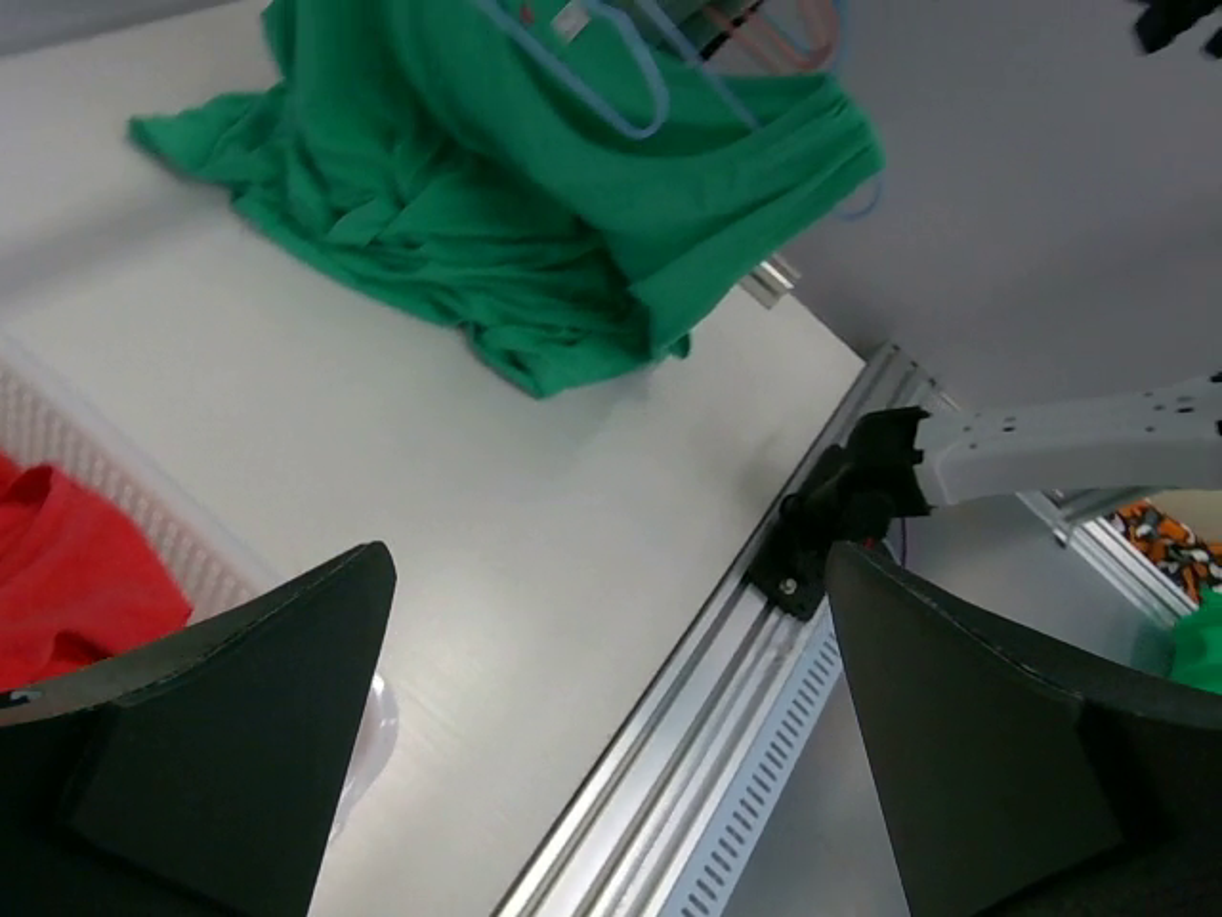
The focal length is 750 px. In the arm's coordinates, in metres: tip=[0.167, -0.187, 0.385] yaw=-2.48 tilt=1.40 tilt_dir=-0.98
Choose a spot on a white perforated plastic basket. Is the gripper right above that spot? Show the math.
White perforated plastic basket: at (48, 425)
Where the gripper would land: (387, 749)
Offset right in the image: about -0.199 m
Offset up in the image: about 0.153 m
Image right, in the arm's axes = (cos(yaw), sin(yaw)) = (cos(-2.48), sin(-2.48)) = (-0.789, -0.614)
Image up, in the arm's axes = (-sin(yaw), cos(yaw)) = (0.614, -0.789)
Move = offset right * image right + offset up * image up = -0.199 * (-0.789, -0.614) + 0.153 * (0.614, -0.789) = (0.251, 0.001) m
New position = tip + move = (0.167, -0.187) + (0.251, 0.001) = (0.418, -0.186) m
Length of the move = sqrt(0.251^2 + 0.001^2) = 0.251 m
Lined up (within 0.02 m)? 0.251 >= 0.02, so no
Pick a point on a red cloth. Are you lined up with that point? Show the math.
Red cloth: at (86, 591)
Where the gripper would land: (387, 749)
Offset right in the image: about -0.147 m
Offset up in the image: about 0.056 m
Image right, in the arm's axes = (cos(yaw), sin(yaw)) = (cos(-2.48), sin(-2.48)) = (-0.789, -0.614)
Image up, in the arm's axes = (-sin(yaw), cos(yaw)) = (0.614, -0.789)
Move = offset right * image right + offset up * image up = -0.147 * (-0.789, -0.614) + 0.056 * (0.614, -0.789) = (0.150, 0.046) m
New position = tip + move = (0.167, -0.187) + (0.150, 0.046) = (0.317, -0.141) m
Length of the move = sqrt(0.150^2 + 0.046^2) = 0.157 m
Lined up (within 0.02 m)? 0.157 >= 0.02, so no
